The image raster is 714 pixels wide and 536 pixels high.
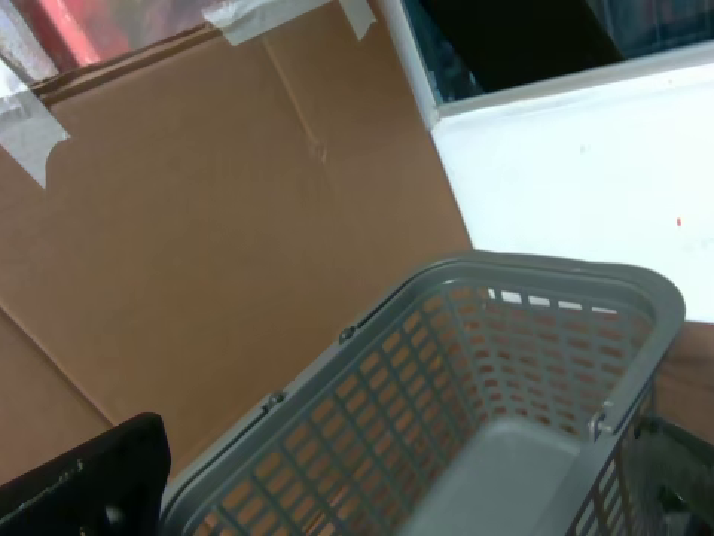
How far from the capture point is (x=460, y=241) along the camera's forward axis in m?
0.855

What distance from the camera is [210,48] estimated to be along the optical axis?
549mm

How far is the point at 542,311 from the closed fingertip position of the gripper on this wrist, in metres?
0.433

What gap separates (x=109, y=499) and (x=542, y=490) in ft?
1.827

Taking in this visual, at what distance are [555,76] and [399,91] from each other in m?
0.228

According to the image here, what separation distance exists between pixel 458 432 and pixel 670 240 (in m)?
0.390

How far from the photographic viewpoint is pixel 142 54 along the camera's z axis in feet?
1.659

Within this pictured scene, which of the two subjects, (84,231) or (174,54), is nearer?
(84,231)

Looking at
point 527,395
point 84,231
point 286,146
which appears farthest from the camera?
point 286,146

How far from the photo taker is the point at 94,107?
1.570 ft

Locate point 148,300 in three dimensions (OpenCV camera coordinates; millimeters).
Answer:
(-216, 33, 519)

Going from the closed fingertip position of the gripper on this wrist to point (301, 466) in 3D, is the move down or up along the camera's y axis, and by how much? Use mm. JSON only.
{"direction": "down", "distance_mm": 162}

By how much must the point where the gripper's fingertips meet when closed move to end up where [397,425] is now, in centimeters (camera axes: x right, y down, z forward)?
(4.1, 14.5, 45.5)

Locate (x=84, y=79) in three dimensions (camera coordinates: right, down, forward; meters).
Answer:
(-0.257, -0.178, 0.473)

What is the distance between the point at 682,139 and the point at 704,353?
0.963 ft

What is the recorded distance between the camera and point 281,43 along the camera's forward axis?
60.4 cm

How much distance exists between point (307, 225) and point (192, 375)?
0.755ft

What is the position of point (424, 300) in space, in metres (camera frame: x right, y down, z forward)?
(0.080, 0.037, 0.563)

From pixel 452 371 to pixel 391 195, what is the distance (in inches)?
11.32

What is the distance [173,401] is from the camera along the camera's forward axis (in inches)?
21.32

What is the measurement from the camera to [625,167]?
0.615 meters

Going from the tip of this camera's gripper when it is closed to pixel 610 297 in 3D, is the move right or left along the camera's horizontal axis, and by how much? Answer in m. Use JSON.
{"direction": "right", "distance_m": 0.218}

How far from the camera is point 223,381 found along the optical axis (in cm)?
57.8

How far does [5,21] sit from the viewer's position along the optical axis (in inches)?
17.31

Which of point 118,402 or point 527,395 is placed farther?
point 527,395

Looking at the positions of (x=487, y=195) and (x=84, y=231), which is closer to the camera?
(x=84, y=231)

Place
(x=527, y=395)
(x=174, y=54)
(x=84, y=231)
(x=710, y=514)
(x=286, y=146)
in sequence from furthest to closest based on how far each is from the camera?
1. (x=286, y=146)
2. (x=527, y=395)
3. (x=174, y=54)
4. (x=84, y=231)
5. (x=710, y=514)
